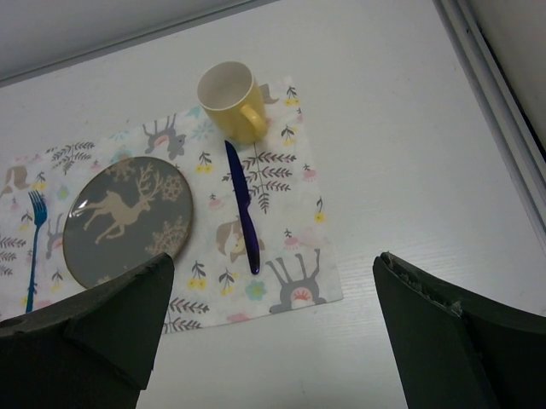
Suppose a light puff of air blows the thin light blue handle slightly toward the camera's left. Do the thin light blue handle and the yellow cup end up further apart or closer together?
further apart

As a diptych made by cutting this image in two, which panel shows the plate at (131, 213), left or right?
left

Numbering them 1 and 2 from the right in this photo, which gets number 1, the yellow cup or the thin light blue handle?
the yellow cup

